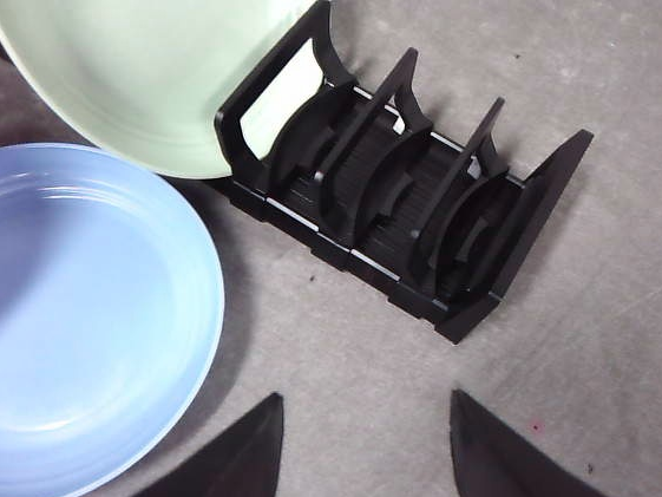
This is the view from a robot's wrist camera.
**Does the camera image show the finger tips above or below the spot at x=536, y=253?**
In the camera image, the finger tips are below the spot at x=536, y=253.

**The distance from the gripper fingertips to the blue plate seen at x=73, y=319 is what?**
The gap from the gripper tips to the blue plate seen at x=73, y=319 is around 23.9 centimeters.

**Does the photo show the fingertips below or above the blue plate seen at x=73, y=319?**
The fingertips appear below the blue plate seen at x=73, y=319 in the photo.

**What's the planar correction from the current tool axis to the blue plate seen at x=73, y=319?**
The alignment correction needed for the blue plate seen at x=73, y=319 in the end effector's frame is 16.3 centimeters left and 5.5 centimeters down.

